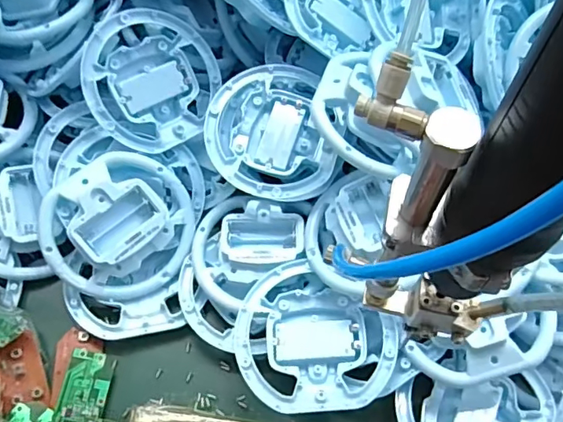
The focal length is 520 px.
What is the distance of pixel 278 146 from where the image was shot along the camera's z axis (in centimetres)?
38.8

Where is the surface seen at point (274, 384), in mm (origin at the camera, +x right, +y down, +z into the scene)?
(-5, 110, 328)

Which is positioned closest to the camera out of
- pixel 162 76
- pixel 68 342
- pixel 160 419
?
pixel 160 419

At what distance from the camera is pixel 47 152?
397mm

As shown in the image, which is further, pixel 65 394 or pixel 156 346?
pixel 156 346

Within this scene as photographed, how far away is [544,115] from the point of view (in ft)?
0.411

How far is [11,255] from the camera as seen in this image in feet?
1.292

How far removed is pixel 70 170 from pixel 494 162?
0.322 metres

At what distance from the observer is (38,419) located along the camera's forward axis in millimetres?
349

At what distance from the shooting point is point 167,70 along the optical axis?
41.4 centimetres

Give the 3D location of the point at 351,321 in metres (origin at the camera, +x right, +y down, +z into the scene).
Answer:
(0.048, 0.076, 0.352)

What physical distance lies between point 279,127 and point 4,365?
25.0 centimetres

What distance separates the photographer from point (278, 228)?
0.387m

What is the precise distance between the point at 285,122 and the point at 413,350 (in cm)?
18.9

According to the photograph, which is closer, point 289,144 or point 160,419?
point 160,419

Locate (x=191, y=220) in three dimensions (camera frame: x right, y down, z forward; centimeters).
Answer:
(-6.9, 0.7, 40.3)

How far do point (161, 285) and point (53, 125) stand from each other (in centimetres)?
14.6

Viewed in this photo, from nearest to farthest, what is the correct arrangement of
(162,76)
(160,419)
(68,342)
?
1. (160,419)
2. (68,342)
3. (162,76)

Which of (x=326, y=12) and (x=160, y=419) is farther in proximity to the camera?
(x=326, y=12)

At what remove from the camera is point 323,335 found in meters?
0.350

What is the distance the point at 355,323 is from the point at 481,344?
0.082 metres

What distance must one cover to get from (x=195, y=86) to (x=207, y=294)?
169 mm

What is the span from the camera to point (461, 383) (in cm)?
32.3
